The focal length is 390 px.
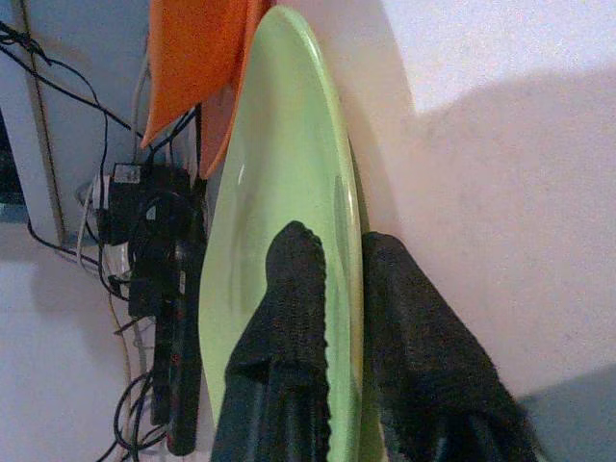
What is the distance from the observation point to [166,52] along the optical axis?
21.8cm

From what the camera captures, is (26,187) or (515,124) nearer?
(515,124)

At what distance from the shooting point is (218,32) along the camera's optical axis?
0.235 metres

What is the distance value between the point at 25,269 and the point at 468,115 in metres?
0.722

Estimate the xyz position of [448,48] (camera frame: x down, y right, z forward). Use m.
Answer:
(-0.043, 0.030, 0.086)

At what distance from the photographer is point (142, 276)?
0.398 m

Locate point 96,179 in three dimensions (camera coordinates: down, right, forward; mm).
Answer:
(-84, -301, 539)

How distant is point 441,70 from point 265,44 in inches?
3.94

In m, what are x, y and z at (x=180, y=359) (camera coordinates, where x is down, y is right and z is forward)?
(0.133, -0.147, 0.432)

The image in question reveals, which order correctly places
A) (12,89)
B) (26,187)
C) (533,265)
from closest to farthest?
(533,265)
(12,89)
(26,187)

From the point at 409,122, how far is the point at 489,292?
47 mm

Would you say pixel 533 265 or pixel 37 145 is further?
pixel 37 145

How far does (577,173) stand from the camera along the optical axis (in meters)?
0.061

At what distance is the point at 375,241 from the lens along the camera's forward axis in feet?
0.306

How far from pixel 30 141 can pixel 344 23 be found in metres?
0.559

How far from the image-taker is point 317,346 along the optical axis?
0.064 meters

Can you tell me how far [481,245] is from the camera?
0.077 metres

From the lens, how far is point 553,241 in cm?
6.5

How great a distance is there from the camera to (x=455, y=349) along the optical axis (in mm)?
67

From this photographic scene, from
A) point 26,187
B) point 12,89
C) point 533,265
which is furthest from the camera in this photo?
point 26,187

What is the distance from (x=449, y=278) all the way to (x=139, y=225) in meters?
0.510

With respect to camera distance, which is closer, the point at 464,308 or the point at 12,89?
the point at 464,308
